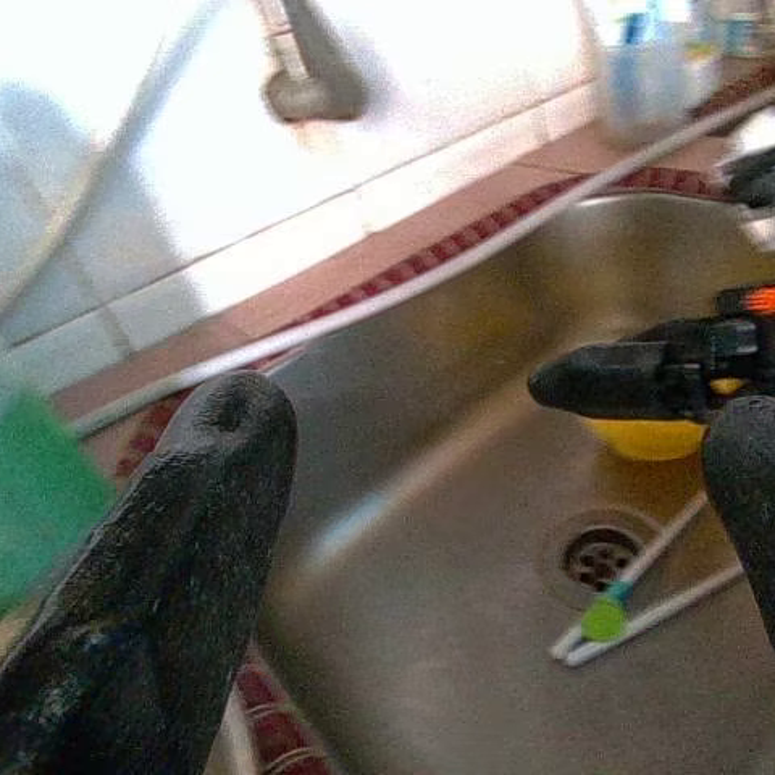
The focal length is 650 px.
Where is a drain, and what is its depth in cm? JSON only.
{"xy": [601, 552], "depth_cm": 41.2}
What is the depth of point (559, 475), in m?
0.466
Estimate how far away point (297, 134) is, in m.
0.443
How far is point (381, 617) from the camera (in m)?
0.407
